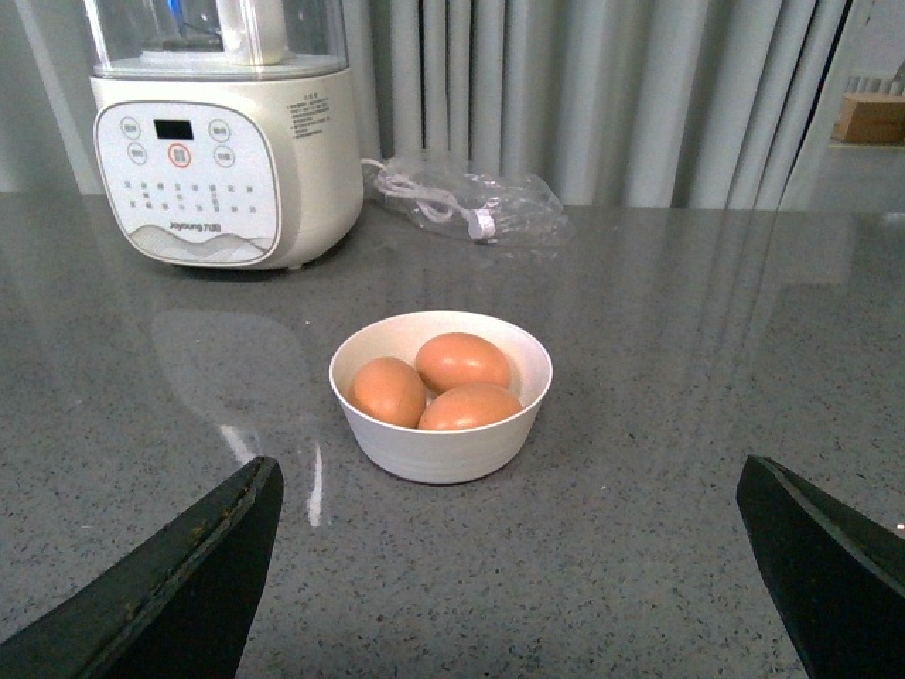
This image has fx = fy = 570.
- How wide is the white bowl at pixel column 410, row 453, for grasping purposes?
- Roughly 4 in
- The white kitchen appliance at pixel column 228, row 142 or the white bowl at pixel column 410, row 453, which one's closer?
- The white bowl
